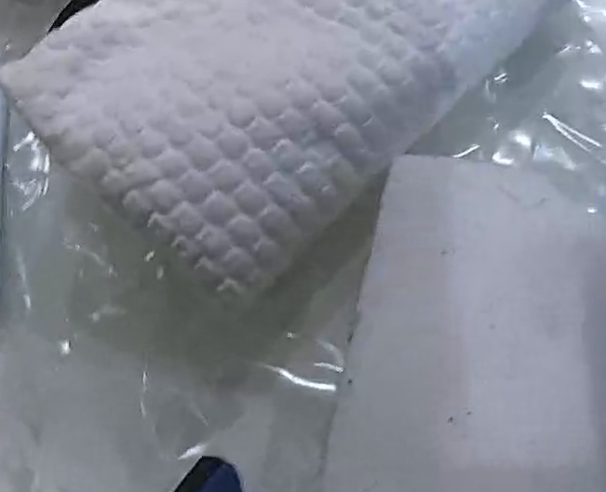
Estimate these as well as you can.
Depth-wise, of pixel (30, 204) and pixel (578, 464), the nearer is pixel (578, 464).
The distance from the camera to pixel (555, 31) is 119 mm.
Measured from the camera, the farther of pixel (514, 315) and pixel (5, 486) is pixel (5, 486).
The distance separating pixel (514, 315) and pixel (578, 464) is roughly 26 mm.
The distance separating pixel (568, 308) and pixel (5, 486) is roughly 132 mm.
